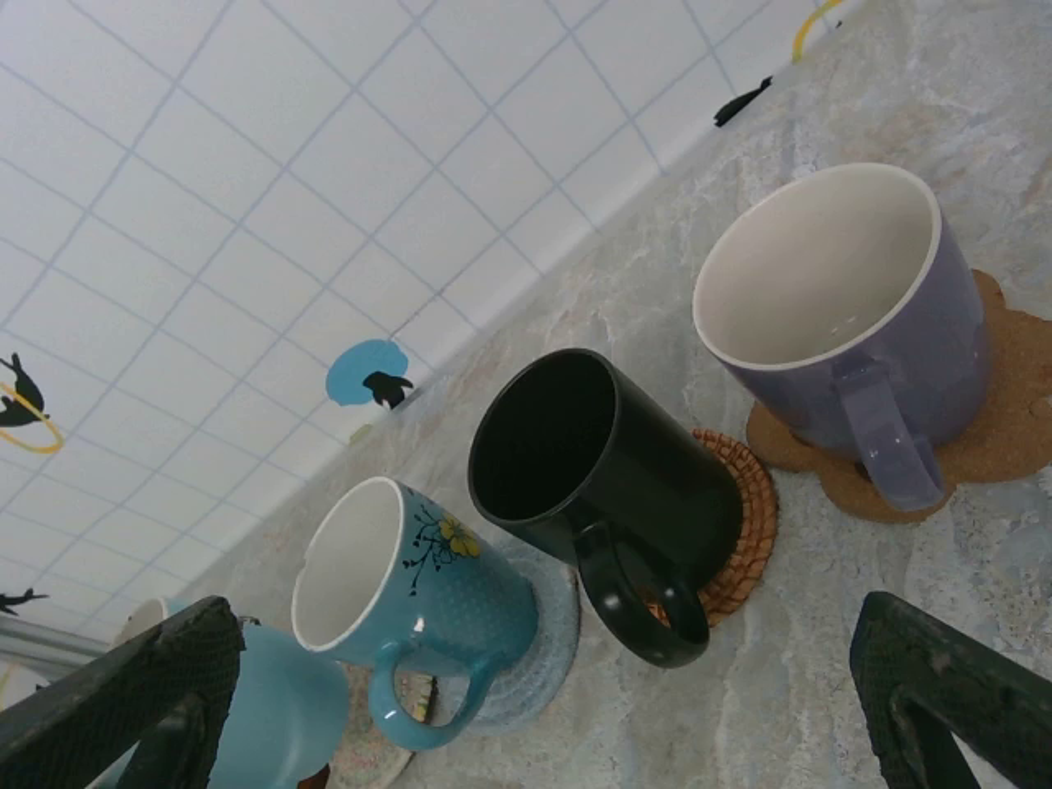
Q1. Would moving the gripper rightward in the image take it from the cup toward the black mug at (630, 526)?
A1. yes

Q2. If the black mug at (630, 526) and the cup swapped places, on which side of the cup would the black mug at (630, 526) then be in the image, left or right?
A2. left

Q3. To drag a selection box from the center of the black mug at (630, 526) to the center of the lavender mug at (839, 304) in top-origin pixel coordinates, would the y displacement be positive or negative?
A3. negative

Q4. For a grab at the centre of this view, which way should the robot correct to get the lavender mug at (839, 304), left or right?
A4. right

